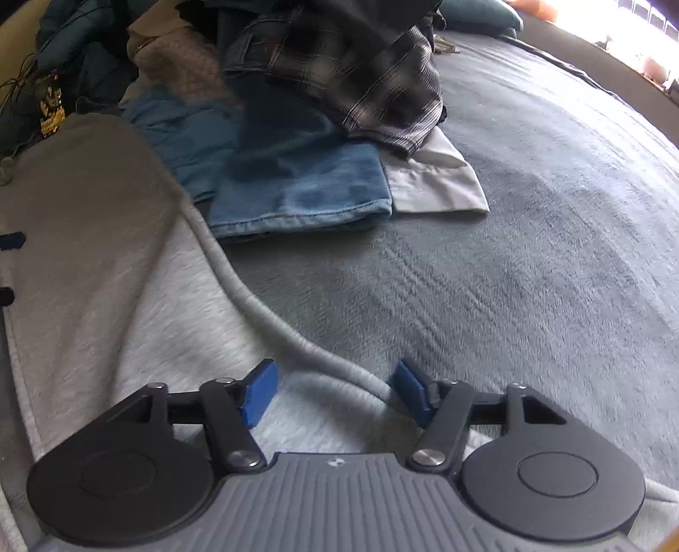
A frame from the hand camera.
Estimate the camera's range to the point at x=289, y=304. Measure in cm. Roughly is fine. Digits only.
17
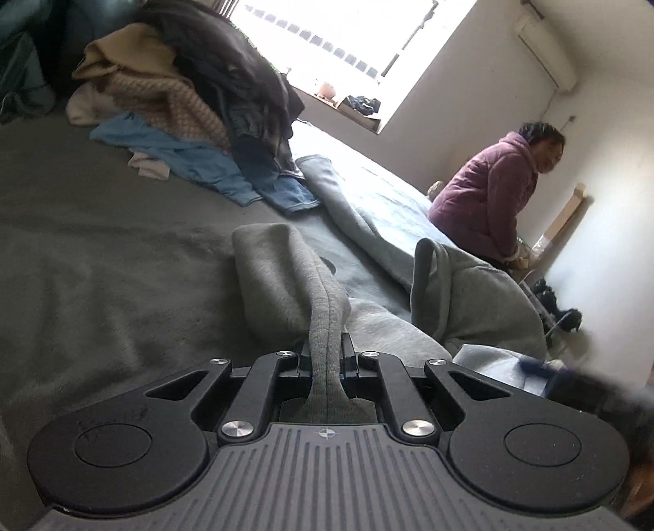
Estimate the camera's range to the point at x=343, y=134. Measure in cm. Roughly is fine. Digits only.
218
